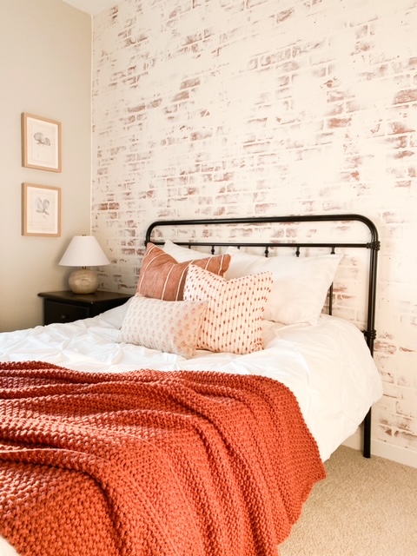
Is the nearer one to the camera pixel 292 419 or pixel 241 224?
pixel 292 419

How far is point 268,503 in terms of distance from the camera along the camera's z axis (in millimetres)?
1012

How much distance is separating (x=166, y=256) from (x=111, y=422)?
57.9 inches

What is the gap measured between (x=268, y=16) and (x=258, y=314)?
1.75 meters

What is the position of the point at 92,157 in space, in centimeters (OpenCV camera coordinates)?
(-94, -97, 338)

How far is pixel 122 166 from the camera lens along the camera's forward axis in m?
3.19

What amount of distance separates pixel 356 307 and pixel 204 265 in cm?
81

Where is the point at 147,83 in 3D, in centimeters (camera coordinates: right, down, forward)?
(-44, -139, 299)

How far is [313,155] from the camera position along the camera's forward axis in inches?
88.6

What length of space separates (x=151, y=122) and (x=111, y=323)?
1535mm

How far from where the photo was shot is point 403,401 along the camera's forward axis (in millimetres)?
2057

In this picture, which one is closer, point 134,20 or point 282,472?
point 282,472

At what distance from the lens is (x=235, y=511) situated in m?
0.93

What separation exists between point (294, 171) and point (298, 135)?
0.64 feet

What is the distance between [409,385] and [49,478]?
1830 millimetres

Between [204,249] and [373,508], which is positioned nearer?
[373,508]

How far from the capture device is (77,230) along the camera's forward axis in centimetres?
331

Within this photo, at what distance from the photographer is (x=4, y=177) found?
9.20 ft

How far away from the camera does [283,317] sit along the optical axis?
2.00 meters

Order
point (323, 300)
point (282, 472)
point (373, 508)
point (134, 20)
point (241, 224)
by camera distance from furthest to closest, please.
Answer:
point (134, 20) → point (241, 224) → point (323, 300) → point (373, 508) → point (282, 472)

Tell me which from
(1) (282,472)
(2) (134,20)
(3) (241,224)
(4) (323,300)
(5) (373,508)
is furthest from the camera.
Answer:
(2) (134,20)

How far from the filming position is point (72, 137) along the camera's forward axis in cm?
323

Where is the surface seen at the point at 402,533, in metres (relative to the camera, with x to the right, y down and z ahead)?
(0.71, 0.94, 1.54)
